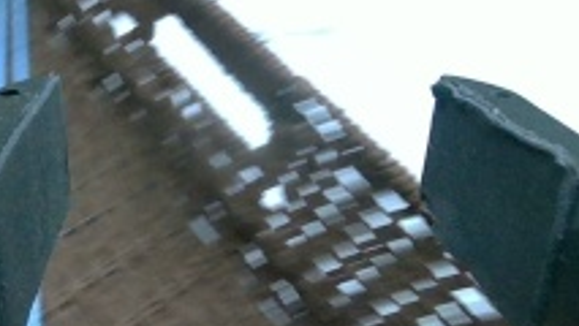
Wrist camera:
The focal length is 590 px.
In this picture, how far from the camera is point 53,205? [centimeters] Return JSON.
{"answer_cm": 10.0}
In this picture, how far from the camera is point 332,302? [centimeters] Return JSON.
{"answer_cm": 24.5}
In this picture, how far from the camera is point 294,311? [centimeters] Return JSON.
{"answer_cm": 27.2}
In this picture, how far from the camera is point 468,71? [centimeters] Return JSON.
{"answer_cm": 42.8}
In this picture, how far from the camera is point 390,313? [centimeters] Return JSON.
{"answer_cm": 22.5}
